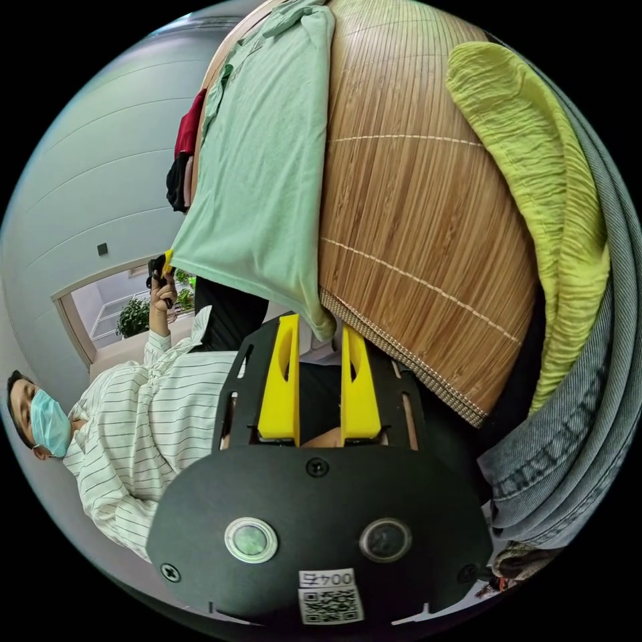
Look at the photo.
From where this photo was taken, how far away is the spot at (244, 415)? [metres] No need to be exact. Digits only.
0.06
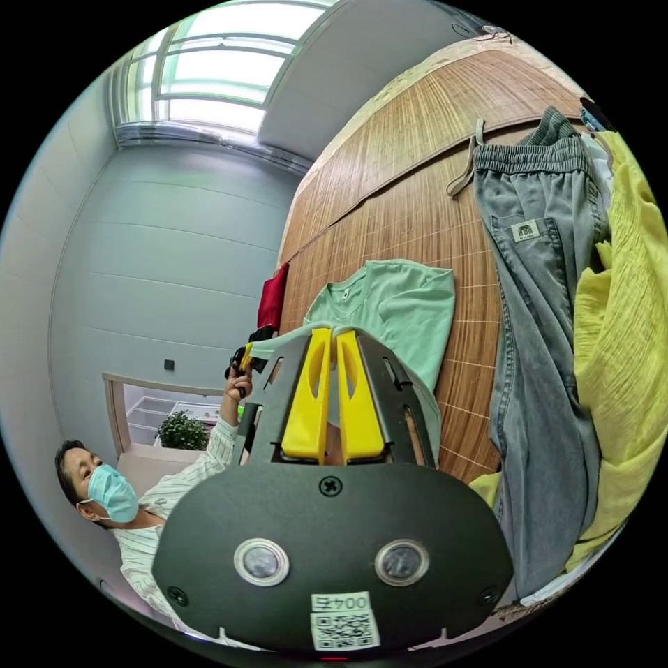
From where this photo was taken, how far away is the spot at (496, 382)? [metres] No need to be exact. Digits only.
0.21
